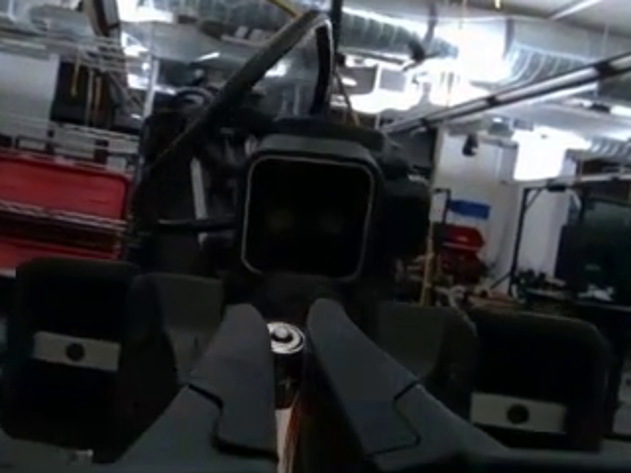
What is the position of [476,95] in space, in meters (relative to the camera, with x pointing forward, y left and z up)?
(5.250, -1.227, 1.110)

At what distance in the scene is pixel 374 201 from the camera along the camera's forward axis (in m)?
0.226

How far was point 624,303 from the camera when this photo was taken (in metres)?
4.527

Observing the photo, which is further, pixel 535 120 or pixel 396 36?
pixel 535 120

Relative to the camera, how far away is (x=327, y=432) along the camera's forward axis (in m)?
0.078

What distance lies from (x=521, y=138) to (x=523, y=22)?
1101mm

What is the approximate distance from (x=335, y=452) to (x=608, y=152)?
5884 millimetres

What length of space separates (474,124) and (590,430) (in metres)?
5.452

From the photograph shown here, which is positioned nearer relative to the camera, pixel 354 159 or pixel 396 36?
pixel 354 159

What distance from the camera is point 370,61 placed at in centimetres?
519.4

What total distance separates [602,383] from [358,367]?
0.504ft

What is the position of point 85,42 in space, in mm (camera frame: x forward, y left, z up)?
(3999, 1510, 1282)

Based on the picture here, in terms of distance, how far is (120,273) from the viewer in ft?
0.663

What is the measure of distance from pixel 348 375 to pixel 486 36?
4853 millimetres

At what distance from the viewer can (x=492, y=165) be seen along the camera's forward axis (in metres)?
5.465

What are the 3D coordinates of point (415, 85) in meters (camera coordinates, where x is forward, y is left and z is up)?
(5.304, -0.775, 1.215)

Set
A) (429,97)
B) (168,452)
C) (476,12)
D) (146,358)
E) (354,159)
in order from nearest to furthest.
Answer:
1. (168,452)
2. (146,358)
3. (354,159)
4. (476,12)
5. (429,97)

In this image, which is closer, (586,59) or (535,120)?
(586,59)

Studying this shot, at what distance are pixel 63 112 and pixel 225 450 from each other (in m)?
4.275

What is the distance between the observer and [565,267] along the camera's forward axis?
4780 mm

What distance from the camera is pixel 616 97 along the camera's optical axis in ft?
16.248

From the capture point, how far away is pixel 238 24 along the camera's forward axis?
15.049ft

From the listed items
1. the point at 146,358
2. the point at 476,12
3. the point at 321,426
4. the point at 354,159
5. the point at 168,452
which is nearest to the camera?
the point at 168,452
